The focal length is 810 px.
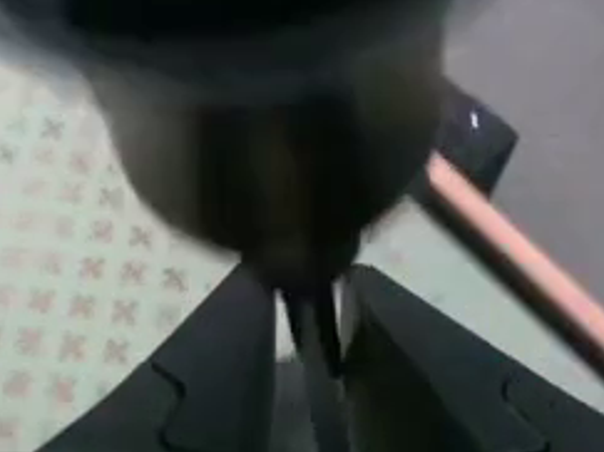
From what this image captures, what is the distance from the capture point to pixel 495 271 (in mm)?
256

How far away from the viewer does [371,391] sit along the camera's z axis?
90mm

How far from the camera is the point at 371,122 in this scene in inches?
2.77

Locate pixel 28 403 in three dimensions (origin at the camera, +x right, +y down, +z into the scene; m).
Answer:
(-0.066, 0.043, 0.193)

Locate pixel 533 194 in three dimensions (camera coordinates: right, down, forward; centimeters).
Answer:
(41.4, -6.0, 149.7)

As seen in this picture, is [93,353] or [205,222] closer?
[205,222]

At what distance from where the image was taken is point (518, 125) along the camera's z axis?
1583 mm

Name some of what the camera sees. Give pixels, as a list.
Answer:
- thin stem (314, 391)

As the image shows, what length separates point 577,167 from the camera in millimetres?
1539

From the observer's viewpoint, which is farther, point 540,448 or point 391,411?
point 391,411

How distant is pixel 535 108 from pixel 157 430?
1.63m

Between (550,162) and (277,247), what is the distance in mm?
1537

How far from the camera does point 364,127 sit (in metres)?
0.07

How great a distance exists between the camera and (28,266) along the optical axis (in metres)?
0.21

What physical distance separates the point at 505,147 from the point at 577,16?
1.00 m

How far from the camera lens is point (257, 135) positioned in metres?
0.07

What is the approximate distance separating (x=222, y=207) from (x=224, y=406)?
1.8cm
